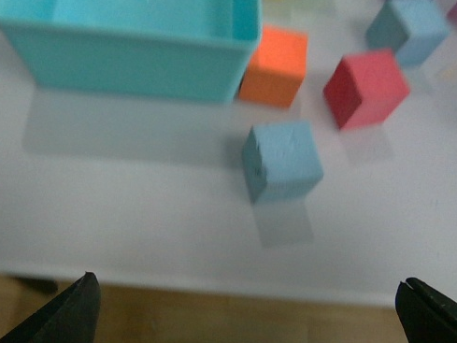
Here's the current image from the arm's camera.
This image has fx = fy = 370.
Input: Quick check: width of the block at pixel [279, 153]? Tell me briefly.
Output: The width of the block at pixel [279, 153] is 0.077 meters.
